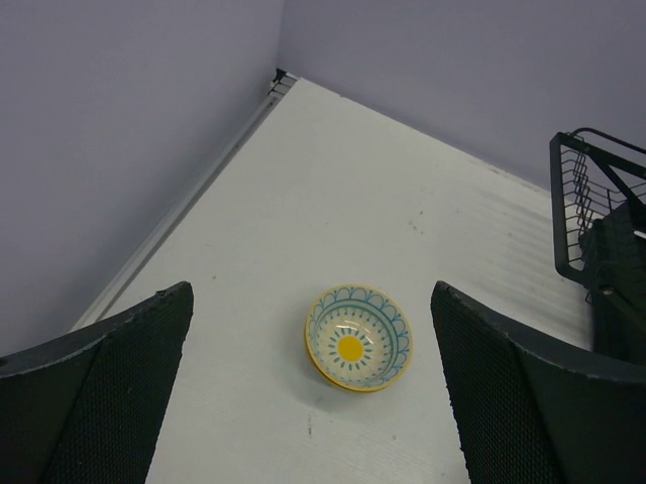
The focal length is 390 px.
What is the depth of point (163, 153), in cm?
50.8
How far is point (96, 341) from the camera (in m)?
0.094
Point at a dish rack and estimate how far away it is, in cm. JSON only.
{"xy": [598, 170], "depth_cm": 63.7}
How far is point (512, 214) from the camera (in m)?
0.699
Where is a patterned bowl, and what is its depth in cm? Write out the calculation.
Position in the image: (357, 332)
Edges: (306, 338), (411, 338)
Span in the image = 411 − 306 = 105 px
True span ≈ 11.8 cm
Distance from the camera = focal length × true span / span in the image = 390 × 11.8 / 105 = 43.8 cm
